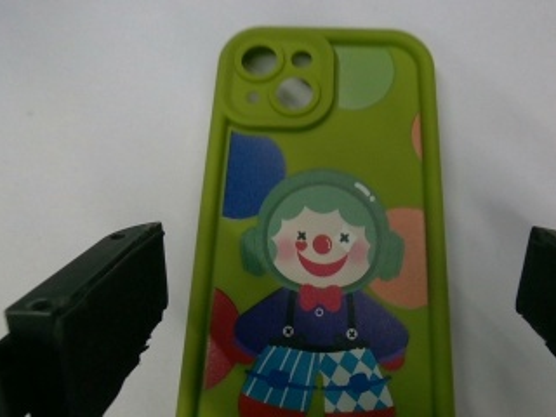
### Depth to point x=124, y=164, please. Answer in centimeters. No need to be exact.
Roughly 14 centimeters.

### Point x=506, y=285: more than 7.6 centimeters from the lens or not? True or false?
True.

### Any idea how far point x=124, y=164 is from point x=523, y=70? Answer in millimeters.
Roughly 153 millimeters.

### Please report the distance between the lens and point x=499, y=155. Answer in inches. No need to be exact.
Roughly 5 inches.

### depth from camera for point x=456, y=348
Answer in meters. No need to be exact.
Roughly 0.11 meters.

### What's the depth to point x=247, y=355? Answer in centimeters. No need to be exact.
Roughly 11 centimeters.

